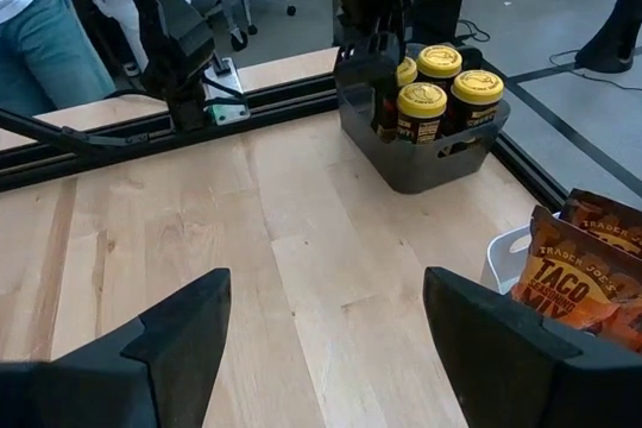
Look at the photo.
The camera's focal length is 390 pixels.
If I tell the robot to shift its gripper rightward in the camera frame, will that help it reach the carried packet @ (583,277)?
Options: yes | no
yes
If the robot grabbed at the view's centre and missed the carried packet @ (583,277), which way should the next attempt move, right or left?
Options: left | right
right
